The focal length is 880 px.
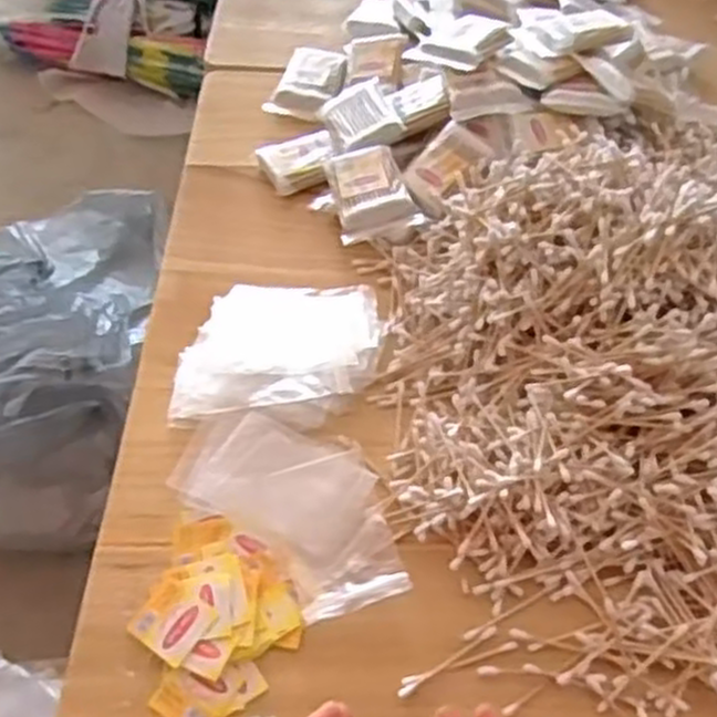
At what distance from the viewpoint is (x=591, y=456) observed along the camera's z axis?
1.735 feet

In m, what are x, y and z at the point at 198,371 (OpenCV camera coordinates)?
(-0.110, 0.009, 0.612)

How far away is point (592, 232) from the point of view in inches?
23.21

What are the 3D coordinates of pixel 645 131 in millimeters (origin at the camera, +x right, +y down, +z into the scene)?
(228, -180, 695)

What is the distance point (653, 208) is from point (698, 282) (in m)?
0.060

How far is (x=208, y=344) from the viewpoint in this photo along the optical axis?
622 millimetres

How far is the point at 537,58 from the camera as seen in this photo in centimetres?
70.6

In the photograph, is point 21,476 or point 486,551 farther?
point 21,476

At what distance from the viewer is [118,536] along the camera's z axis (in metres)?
0.553

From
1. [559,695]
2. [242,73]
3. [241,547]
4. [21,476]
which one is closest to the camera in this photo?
[559,695]

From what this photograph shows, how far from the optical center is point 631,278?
569mm

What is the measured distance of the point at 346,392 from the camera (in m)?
0.582

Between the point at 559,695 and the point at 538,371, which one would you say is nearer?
the point at 559,695

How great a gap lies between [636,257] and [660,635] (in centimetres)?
23.4

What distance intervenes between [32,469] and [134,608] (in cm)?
58.7

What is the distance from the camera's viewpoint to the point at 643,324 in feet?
1.845

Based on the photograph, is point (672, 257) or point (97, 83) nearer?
point (672, 257)

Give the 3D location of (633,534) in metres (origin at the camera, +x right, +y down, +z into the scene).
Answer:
(0.166, 0.106, 0.527)

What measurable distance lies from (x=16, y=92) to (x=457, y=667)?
1426 mm

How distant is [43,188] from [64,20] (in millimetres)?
327

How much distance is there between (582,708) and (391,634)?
11.2cm

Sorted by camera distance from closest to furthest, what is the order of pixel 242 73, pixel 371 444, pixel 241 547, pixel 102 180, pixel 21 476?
1. pixel 241 547
2. pixel 371 444
3. pixel 242 73
4. pixel 21 476
5. pixel 102 180

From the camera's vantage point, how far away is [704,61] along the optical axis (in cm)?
82.0
